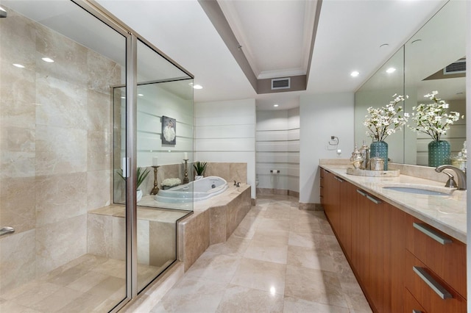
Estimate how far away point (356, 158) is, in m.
2.516
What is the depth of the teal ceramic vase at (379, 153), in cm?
235.9
